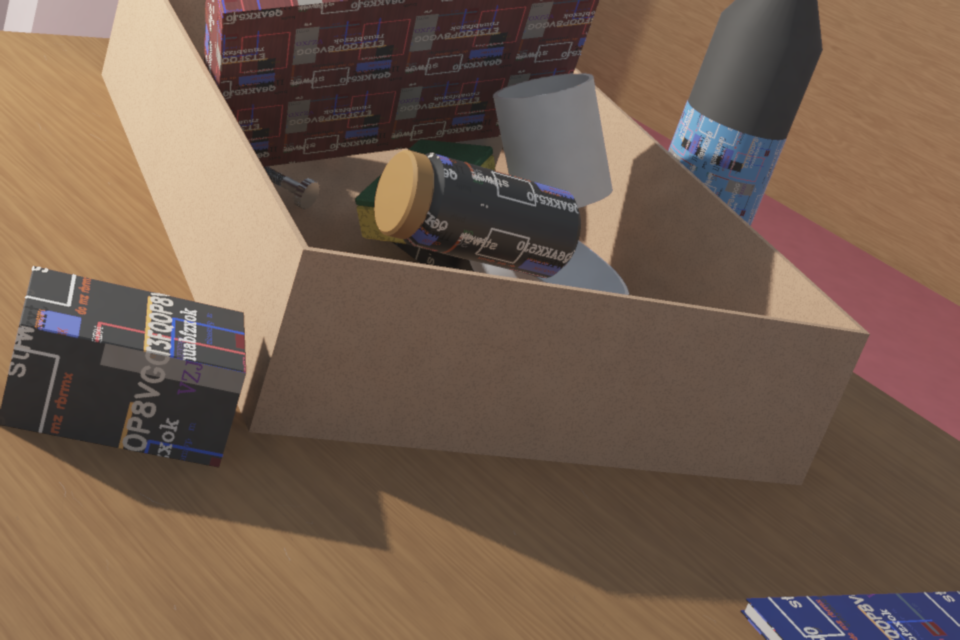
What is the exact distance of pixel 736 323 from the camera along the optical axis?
1037 mm

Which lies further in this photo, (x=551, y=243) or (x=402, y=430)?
(x=551, y=243)

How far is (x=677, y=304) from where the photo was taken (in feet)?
3.33

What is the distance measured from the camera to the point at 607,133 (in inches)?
55.97

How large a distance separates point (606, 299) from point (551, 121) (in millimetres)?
216

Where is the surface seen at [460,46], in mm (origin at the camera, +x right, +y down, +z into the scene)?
(-14, -197, 1176)

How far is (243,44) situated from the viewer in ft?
3.64

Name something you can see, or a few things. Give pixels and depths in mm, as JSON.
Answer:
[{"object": "bolt", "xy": [299, 190], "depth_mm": 1280}, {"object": "box", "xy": [125, 368], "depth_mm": 870}]

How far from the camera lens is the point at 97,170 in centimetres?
123.9

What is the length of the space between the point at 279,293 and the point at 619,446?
0.842ft

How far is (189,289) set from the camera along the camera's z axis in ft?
3.61

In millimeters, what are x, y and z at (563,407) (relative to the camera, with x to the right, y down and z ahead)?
(52, 55, 1022)

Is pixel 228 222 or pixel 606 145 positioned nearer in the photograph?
pixel 228 222

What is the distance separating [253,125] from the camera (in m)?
1.20

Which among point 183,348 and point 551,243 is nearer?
point 183,348

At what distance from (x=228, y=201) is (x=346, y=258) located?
159mm

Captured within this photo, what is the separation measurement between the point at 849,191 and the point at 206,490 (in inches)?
134.13

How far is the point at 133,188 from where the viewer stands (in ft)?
4.03
